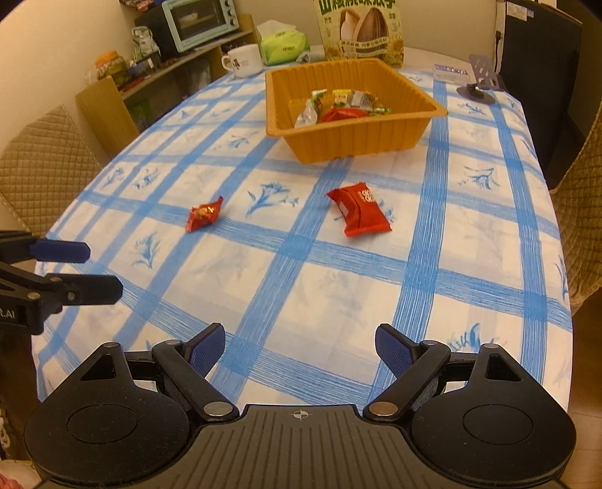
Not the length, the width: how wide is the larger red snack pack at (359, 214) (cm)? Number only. 3.6
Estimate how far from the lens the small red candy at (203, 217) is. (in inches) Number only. 11.5
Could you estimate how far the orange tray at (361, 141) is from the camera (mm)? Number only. 311
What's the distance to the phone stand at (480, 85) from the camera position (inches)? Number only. 14.9
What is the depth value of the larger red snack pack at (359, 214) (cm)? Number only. 25.2
